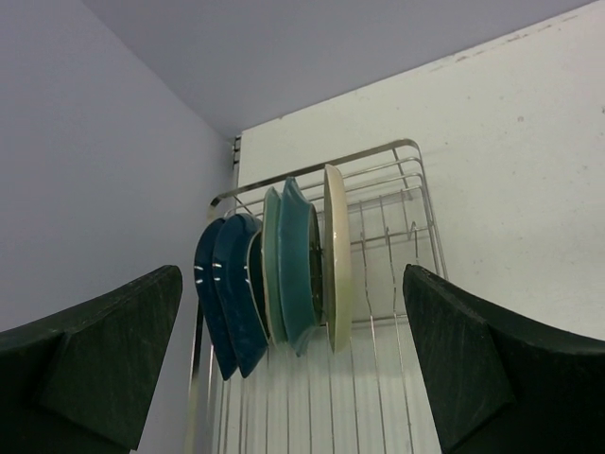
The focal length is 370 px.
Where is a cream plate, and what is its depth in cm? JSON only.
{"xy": [336, 256], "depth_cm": 31.0}
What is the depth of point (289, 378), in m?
0.488
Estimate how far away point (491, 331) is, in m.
0.081
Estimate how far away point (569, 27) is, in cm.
50.6
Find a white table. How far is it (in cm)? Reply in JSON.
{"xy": [515, 113], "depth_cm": 49.3}
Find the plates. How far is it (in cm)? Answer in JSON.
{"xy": [284, 265], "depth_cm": 33.4}
